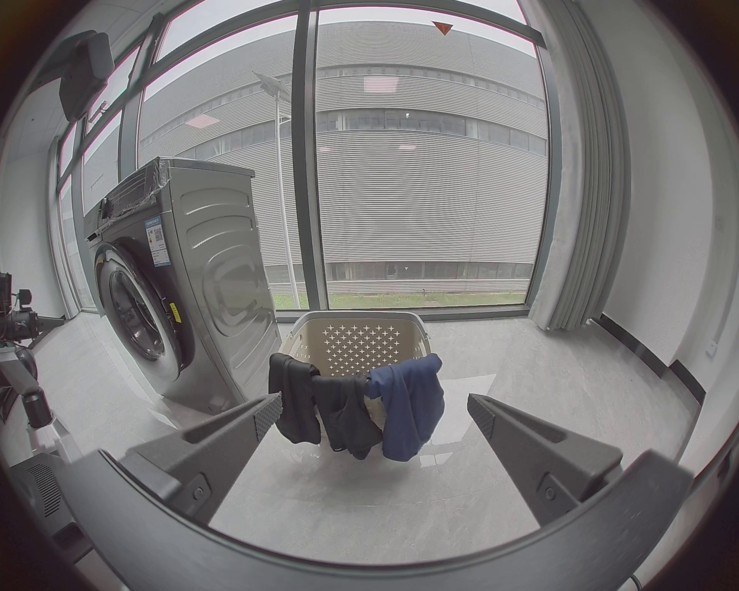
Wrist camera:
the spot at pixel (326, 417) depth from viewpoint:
421 millimeters.
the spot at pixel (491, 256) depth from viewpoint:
1129 millimeters.
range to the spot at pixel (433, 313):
1211 millimeters.
